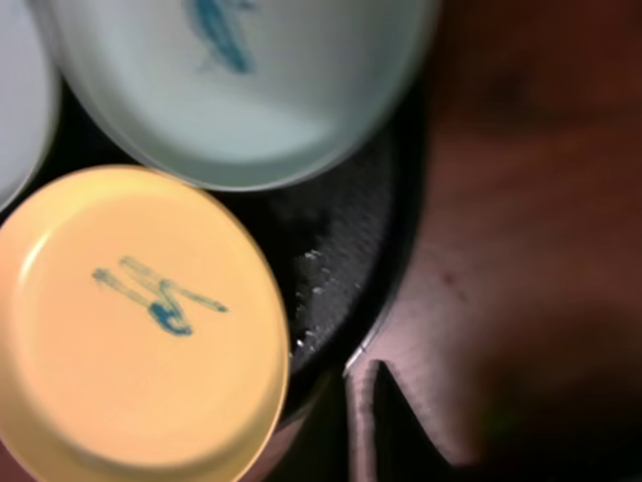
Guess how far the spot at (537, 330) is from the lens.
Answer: 21.9 cm
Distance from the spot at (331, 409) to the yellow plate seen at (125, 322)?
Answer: 21.3 cm
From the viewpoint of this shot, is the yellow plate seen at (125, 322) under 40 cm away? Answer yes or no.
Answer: yes
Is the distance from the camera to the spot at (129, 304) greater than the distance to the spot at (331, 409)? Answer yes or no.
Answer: yes
